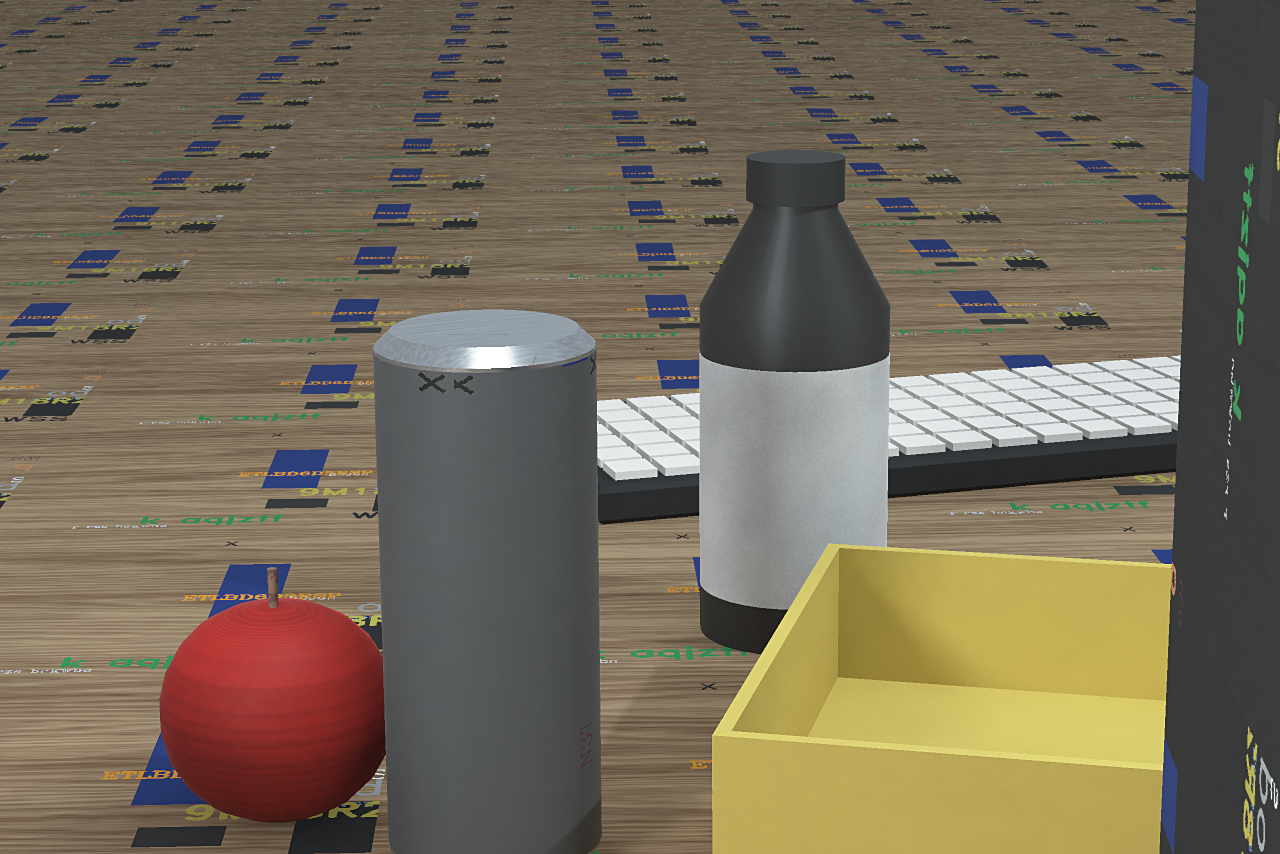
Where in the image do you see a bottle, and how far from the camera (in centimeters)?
(788, 399), 78.2 centimeters

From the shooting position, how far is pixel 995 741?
720 millimetres

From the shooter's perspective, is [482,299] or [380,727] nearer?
[380,727]

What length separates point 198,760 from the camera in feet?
2.147

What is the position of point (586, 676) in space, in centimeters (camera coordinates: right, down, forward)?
(-1.3, 6.0, 63.1)

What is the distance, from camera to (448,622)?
0.614 metres

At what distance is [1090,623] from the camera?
0.751 m

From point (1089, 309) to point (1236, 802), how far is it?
96.1 centimetres

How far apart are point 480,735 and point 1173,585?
0.221m

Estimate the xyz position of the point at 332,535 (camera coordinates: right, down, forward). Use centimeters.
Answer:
(-11.0, 3.9, 93.4)

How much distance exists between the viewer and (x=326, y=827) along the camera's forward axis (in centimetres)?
67.2

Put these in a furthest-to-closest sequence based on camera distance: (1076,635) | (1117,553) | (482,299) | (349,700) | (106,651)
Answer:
(482,299) → (1117,553) → (106,651) → (1076,635) → (349,700)

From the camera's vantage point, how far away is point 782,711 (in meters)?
0.683

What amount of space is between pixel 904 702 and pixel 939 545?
6.76 inches

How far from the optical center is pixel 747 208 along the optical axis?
1645 mm

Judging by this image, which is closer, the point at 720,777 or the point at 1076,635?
the point at 720,777

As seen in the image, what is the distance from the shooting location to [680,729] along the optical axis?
2.428 ft

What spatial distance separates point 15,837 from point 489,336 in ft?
0.605
